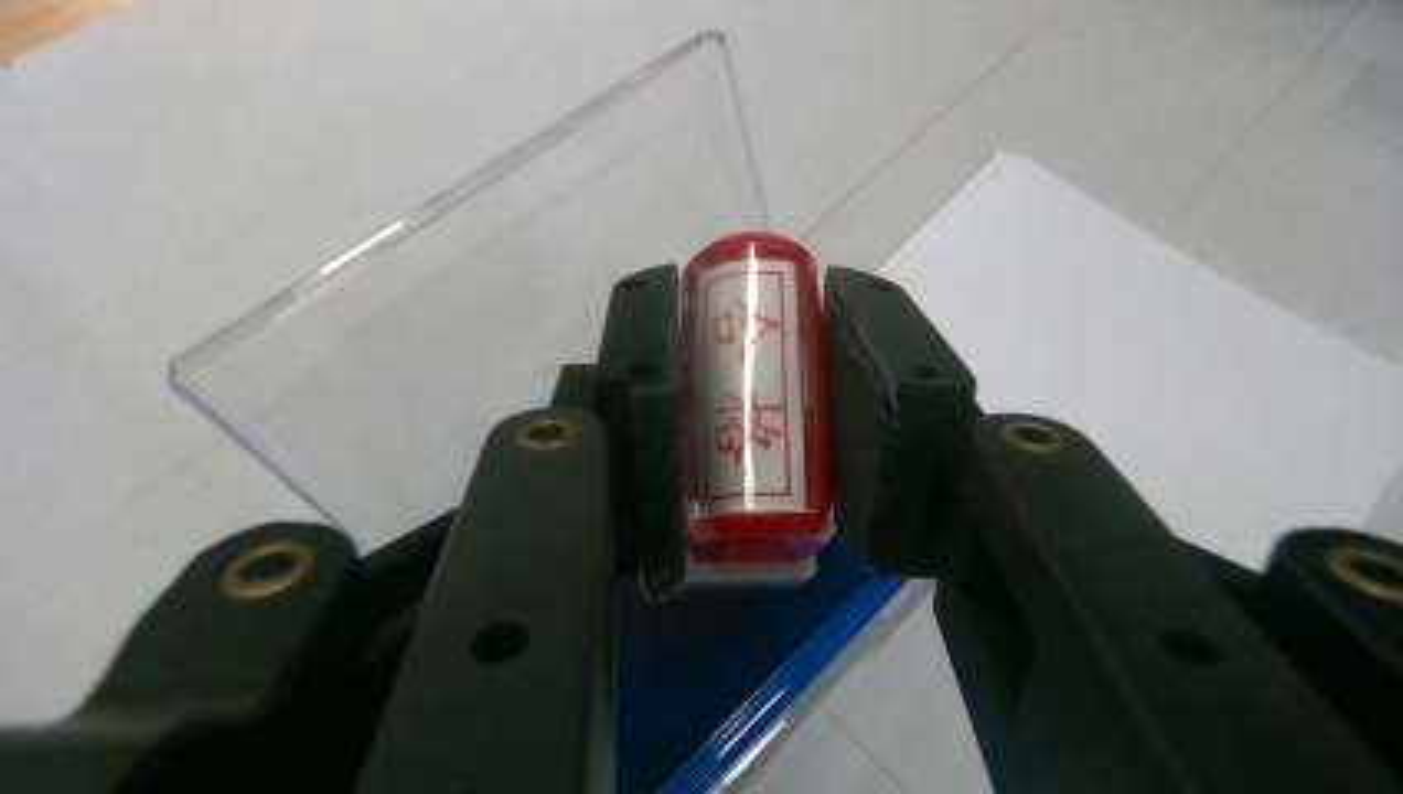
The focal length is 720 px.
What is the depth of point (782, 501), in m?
0.10
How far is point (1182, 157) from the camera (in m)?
0.27
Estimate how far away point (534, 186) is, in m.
0.27
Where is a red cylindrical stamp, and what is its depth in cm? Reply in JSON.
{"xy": [752, 315], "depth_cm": 10.7}
